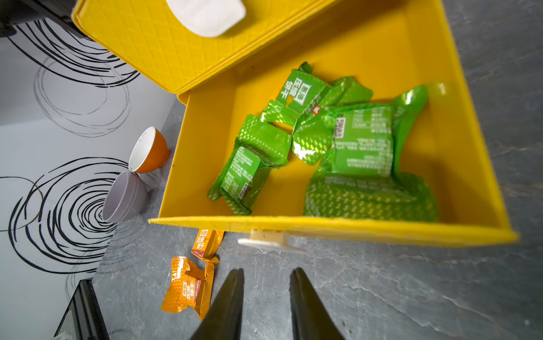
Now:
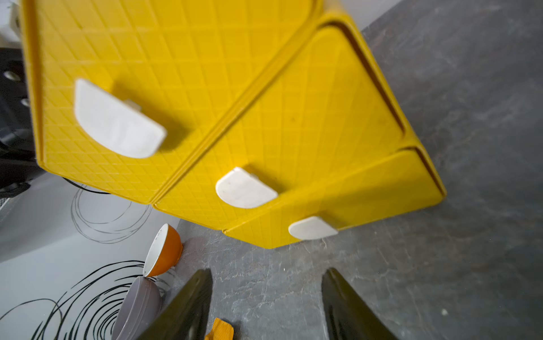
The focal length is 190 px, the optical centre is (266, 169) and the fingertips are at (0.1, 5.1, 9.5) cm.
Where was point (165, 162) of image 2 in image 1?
[216, 48]
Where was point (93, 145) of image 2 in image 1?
[150, 10]
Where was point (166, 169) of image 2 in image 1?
[212, 57]
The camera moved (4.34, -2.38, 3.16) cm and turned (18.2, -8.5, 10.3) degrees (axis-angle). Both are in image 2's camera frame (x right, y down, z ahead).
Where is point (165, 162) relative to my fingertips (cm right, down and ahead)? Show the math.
In image 1: (216, 48)
Lens distortion: small
Without the rotation = (216, 48) rotated by (-18.2, 8.5, -10.3) degrees = (237, 129)
Shift in x = 237 - 165 = 72 px
Pixels from centre = 237 - 266 = -29 px
Depth = (focal length * move right - pixels from centre * move ahead) / shift = (190 * 4.34 - (-29) * 3.16) / 72 = (824.6 - (-91.64)) / 72 = 916.24 / 72 = 12.7 cm
Right of the camera = (x - centre x) * depth / focal length = (165 - 266) * 12.7 / 190 = -6.8 cm
Down from the camera = (y - centre y) * depth / focal length = (162 - 169) * 12.7 / 190 = -0.5 cm
From the fingertips = (right, down, depth) - fingertips = (-6.8, -0.5, 12.7) - (0.1, 5.1, 9.5) = (-6.9, -5.6, 3.2) cm
Between the fingers? no
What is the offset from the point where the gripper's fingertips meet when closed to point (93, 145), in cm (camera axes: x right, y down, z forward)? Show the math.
In image 1: (150, 10)
Lens distortion: small
Without the rotation = (150, 10) rotated by (-18.2, 8.5, -10.3) degrees = (185, 115)
Shift in x = 185 - 93 = 92 px
Pixels from centre = 185 - 266 = -81 px
Depth = (focal length * move right - pixels from centre * move ahead) / shift = (190 * 4.34 - (-81) * 3.16) / 92 = (824.6 - (-255.96)) / 92 = 1080.56 / 92 = 11.7 cm
Right of the camera = (x - centre x) * depth / focal length = (93 - 266) * 11.7 / 190 = -10.7 cm
Down from the camera = (y - centre y) * depth / focal length = (145 - 169) * 11.7 / 190 = -1.5 cm
From the fingertips = (right, down, depth) - fingertips = (-10.7, -1.5, 11.7) - (0.1, 5.1, 9.5) = (-10.8, -6.6, 2.2) cm
Between the fingers? no
